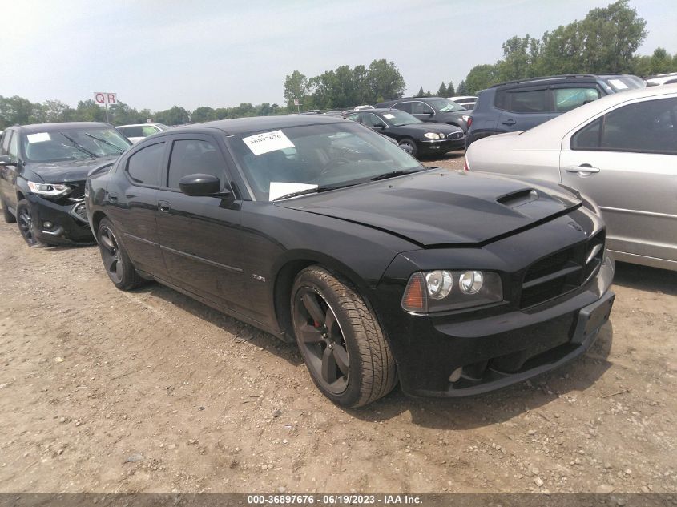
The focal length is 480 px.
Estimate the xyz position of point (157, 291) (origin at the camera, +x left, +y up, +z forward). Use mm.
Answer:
(1878, -391, 4930)

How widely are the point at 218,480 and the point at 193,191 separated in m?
1.69

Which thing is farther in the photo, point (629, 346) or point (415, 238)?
point (629, 346)

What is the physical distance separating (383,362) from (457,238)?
0.70m

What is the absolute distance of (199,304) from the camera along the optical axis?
4449 mm

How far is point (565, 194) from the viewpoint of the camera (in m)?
3.02

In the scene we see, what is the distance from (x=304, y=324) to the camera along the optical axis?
2789 mm

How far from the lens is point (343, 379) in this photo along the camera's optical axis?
263 cm

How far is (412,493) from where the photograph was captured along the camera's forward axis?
2.07 meters

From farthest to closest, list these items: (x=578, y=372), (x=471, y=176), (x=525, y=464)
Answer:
(x=471, y=176) → (x=578, y=372) → (x=525, y=464)

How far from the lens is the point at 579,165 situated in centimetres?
387

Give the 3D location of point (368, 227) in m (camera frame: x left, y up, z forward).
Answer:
(-0.15, 0.13, 2.37)

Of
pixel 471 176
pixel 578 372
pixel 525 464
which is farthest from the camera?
pixel 471 176

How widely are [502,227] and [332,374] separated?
1.22 m

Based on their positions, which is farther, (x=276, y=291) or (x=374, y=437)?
(x=276, y=291)

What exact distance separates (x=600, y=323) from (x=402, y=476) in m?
1.31

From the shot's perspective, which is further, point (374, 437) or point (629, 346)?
point (629, 346)

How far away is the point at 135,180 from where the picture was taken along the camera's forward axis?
168 inches

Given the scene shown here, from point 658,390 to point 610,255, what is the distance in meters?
0.81

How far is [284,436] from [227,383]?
727 millimetres

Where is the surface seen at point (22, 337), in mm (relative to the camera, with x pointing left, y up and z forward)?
(2729, -727, 4109)

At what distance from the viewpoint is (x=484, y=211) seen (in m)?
2.50

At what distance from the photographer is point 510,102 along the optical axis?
8422 mm
